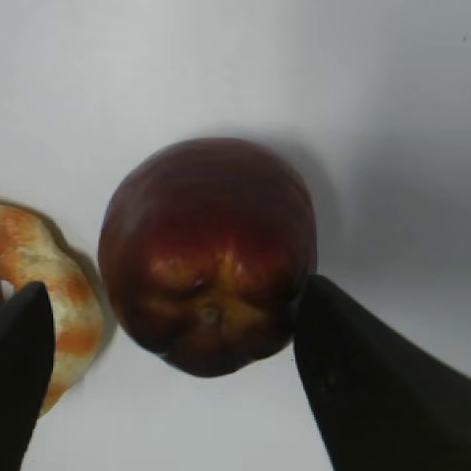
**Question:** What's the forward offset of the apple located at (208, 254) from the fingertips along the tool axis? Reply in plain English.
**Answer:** The fingertips would draw level with the apple located at (208, 254) after a forward move of 0.5 centimetres.

